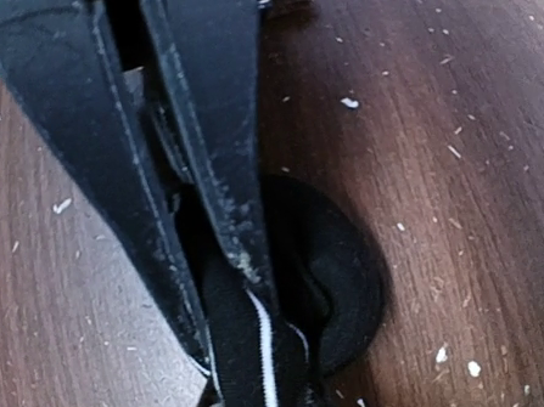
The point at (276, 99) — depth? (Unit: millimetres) 124 millimeters
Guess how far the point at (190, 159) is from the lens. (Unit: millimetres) 67 millimeters
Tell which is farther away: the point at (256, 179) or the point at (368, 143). the point at (368, 143)
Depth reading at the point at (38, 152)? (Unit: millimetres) 141 millimeters
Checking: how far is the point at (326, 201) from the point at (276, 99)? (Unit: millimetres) 39 millimeters
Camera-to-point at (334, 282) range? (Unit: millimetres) 96 millimeters
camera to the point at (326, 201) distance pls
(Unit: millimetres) 106 millimeters
